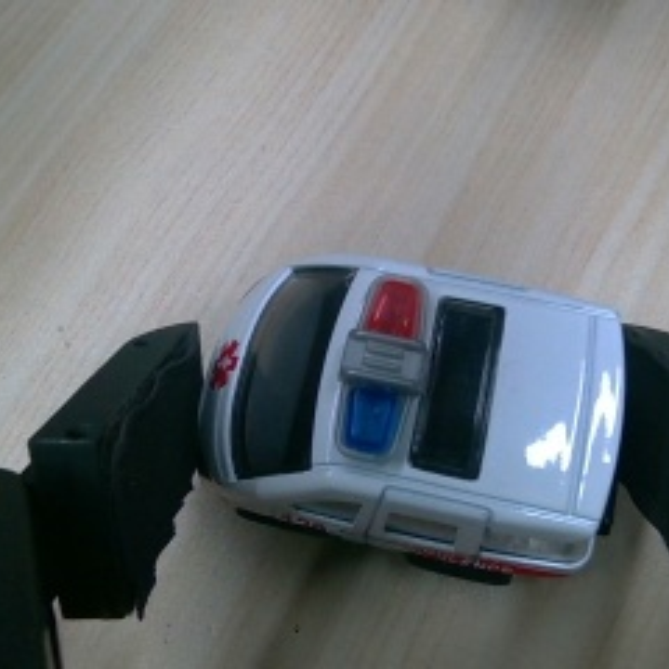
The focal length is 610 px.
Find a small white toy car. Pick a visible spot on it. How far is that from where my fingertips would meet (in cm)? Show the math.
Where the fingertips would meet: pixel (407, 375), depth ≈ 11.4 cm
Small white toy car: pixel (411, 402), depth ≈ 7.0 cm
Forward = object depth - fingertip depth = 7.0 - 11.4 = -4.4 cm
Right of the fingertips ≈ -0.3 cm
Down from the fingertips ≈ 0.0 cm
Distance = √(forward² + right² + down²) = √((-4.4)² + (-0.3)² + 0.0²) = 4.4 cm
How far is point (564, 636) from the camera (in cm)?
9.7
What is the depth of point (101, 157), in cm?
13.0
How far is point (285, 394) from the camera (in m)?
0.077
